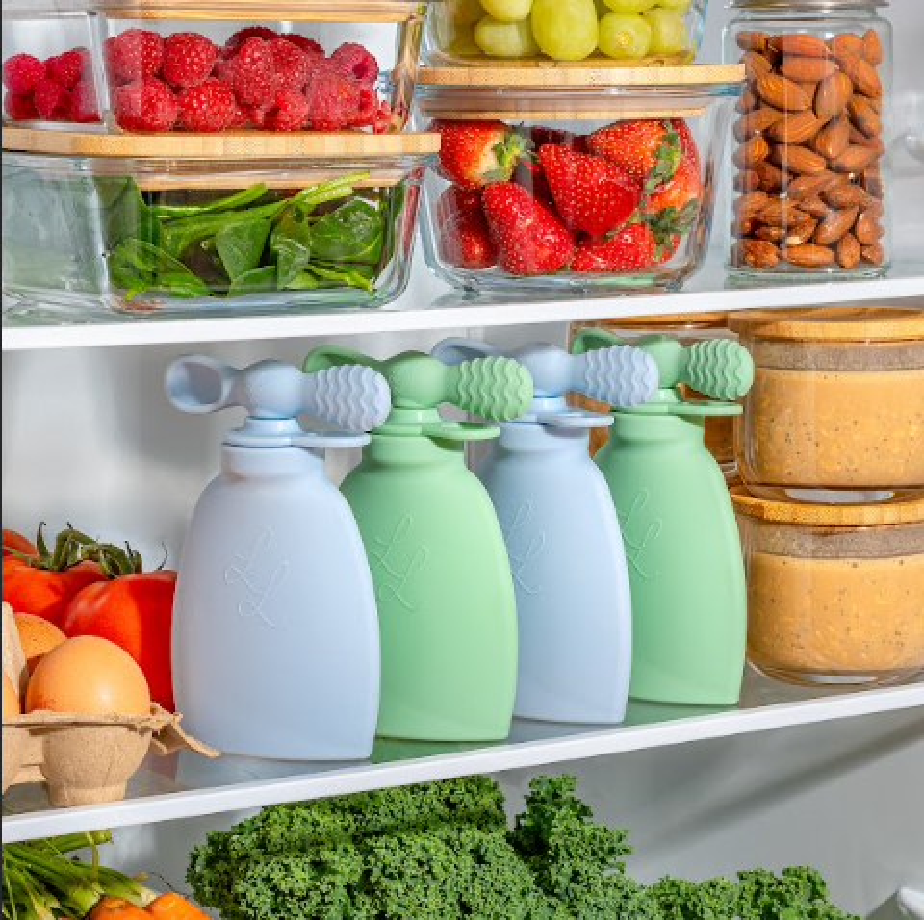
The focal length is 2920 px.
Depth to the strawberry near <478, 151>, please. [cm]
117.4
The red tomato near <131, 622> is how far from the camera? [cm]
116.3
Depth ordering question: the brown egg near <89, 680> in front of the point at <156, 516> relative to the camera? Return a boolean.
true
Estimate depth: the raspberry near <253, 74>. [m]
1.084
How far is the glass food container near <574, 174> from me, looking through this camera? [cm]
116.7
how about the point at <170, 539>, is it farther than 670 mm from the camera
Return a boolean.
true
